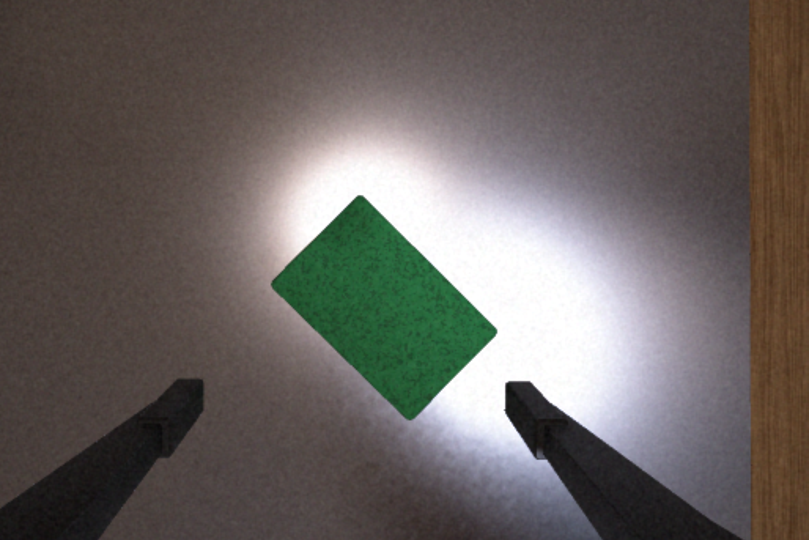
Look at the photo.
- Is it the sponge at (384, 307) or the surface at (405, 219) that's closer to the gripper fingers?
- the sponge at (384, 307)
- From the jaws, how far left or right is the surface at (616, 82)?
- right by 0.15m
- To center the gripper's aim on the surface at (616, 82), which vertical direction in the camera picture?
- up
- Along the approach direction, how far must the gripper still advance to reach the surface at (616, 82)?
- 0.16m
